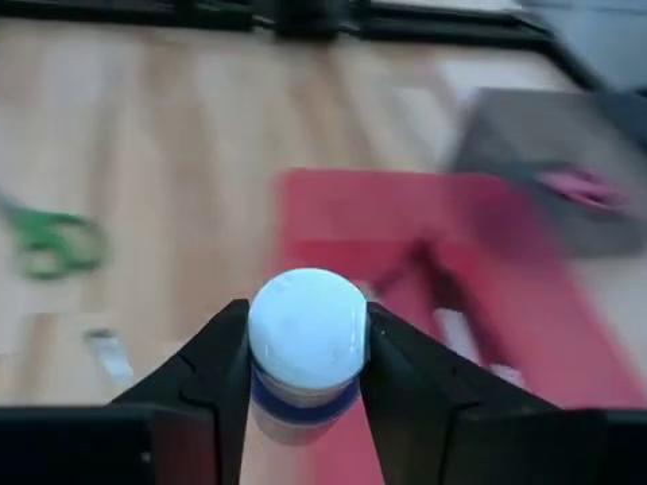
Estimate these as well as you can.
Prompt: How wide does the hand have to open to take the white cap near (309, 305), in mm? Tell me briefly.
Response: Around 24 mm across.

Prompt: Distance of the white cap near (309, 305) from the lens, in mm? Tell me briefly.
Response: The depth is 91 mm.

